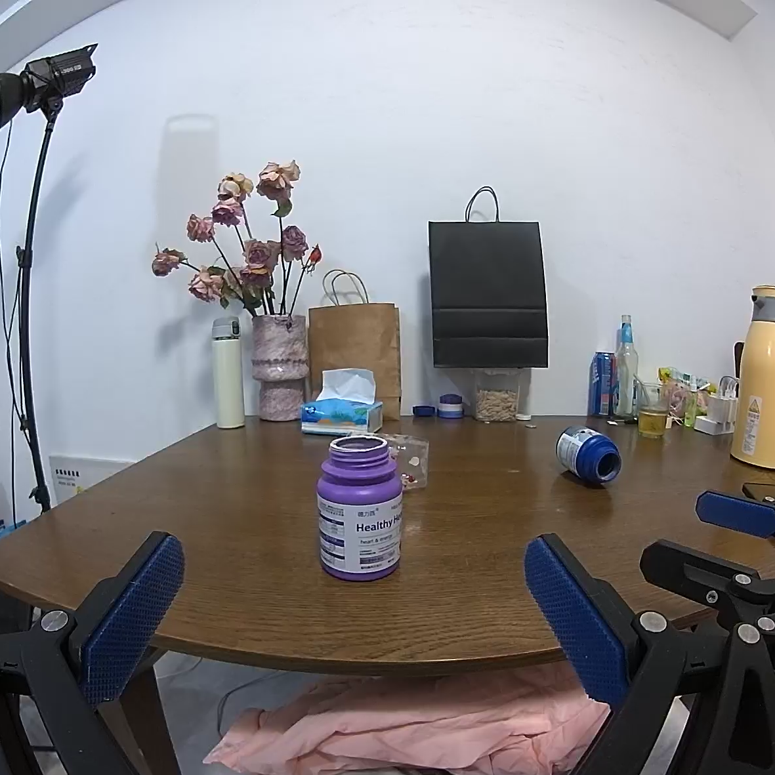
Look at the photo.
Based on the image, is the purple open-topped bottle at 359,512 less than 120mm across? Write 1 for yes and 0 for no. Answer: 1
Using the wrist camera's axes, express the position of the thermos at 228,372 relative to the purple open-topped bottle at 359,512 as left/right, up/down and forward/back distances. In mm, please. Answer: left 265mm, up 158mm, forward 547mm
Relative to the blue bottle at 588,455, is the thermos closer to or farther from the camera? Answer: farther
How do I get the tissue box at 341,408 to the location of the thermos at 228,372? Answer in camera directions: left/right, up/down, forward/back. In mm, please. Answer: left 239mm, up 78mm, forward 71mm
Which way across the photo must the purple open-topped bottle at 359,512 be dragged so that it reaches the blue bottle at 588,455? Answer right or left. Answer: right
